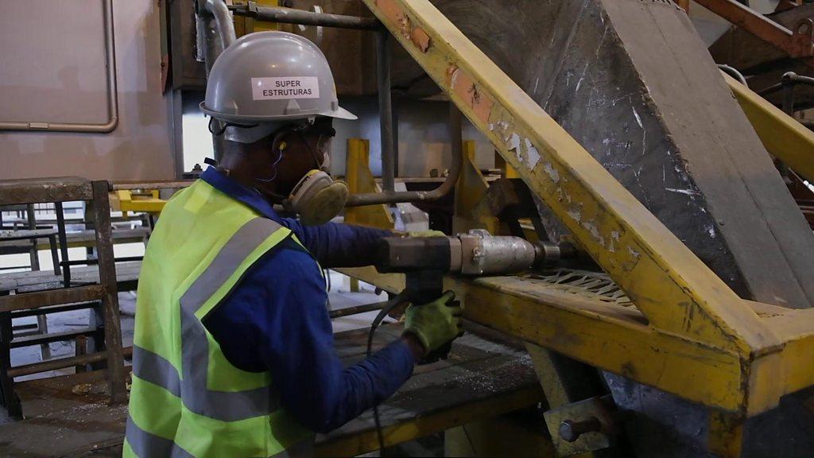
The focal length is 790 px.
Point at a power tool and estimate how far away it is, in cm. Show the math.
Position in the image: (459, 261)
Edge pixels: (379, 271), (573, 247)
Size in pixels = √((573 - 379)² + (271 - 247)²) = 195 px
True size ≈ 41.7 cm
Distance from the camera = focal length × true size / size in pixels = 790 × 41.7 / 195 = 168.9 cm
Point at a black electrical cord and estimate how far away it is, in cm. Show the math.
Position in the image: (370, 335)
Edge pixels: (380, 454), (390, 299)
Size in pixels = √((390 - 380)² + (454 - 299)²) = 155 px
True size ≈ 34.2 cm
Distance from the camera = focal length × true size / size in pixels = 790 × 34.2 / 155 = 174.3 cm
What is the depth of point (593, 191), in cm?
143.0
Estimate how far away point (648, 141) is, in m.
1.656
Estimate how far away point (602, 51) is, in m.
1.752
